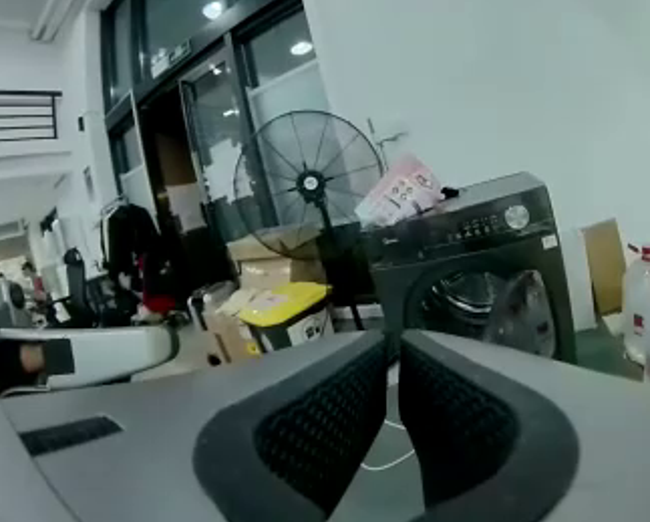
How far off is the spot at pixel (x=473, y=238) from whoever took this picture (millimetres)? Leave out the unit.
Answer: 780
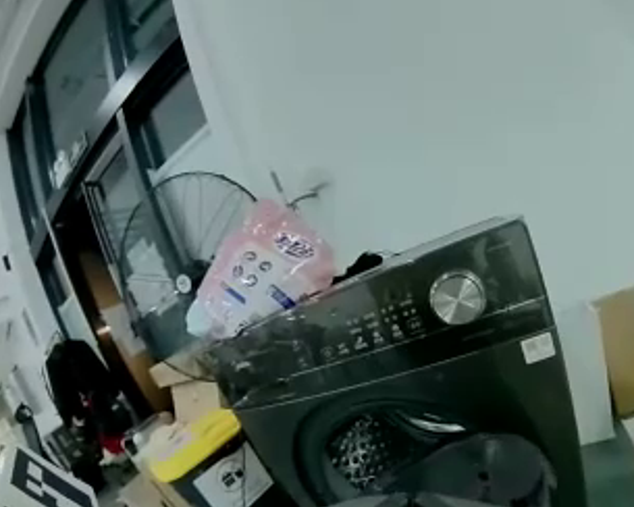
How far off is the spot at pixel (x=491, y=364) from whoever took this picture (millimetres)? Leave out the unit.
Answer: 324
